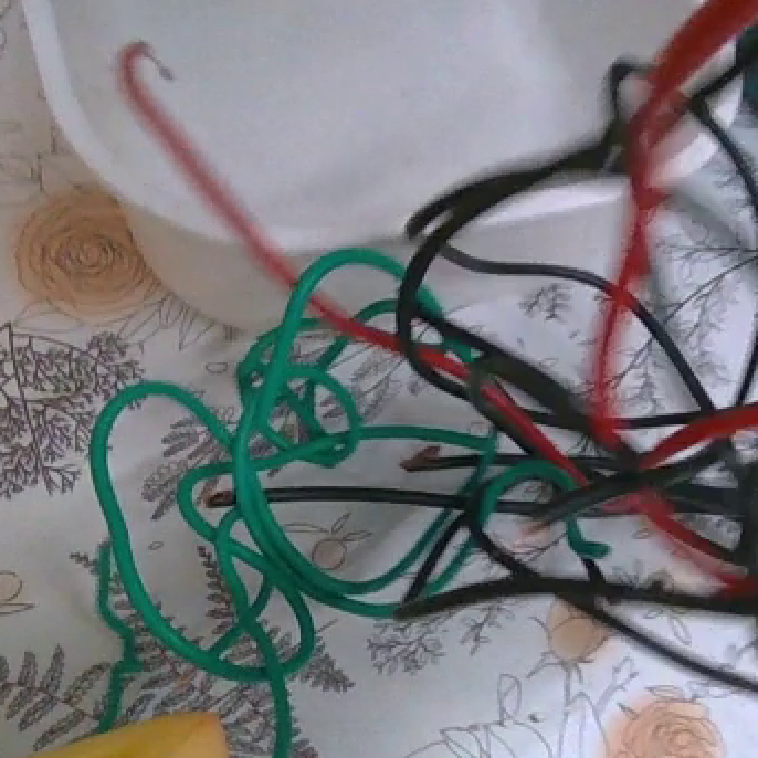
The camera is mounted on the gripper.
In the direction the gripper is pointing, would moving 12 in take the fingertips beyond the white tray at column 367, row 56? (Y/N) Y
Is the white tray at column 367, row 56 to the right of the gripper? (Y/N) N
In the camera frame, which vertical direction should the end effector take to move away from the white tray at column 367, row 56: up or down? down
